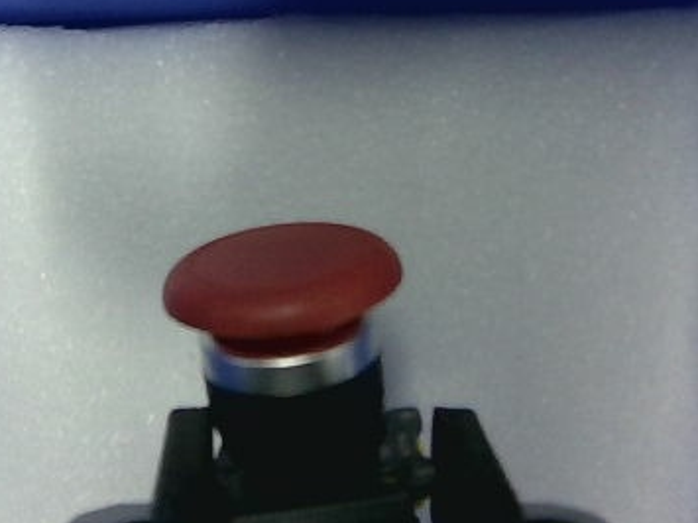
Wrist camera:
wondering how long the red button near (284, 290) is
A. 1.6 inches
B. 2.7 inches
A

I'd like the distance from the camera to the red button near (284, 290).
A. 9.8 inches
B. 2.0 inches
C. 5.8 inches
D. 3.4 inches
C

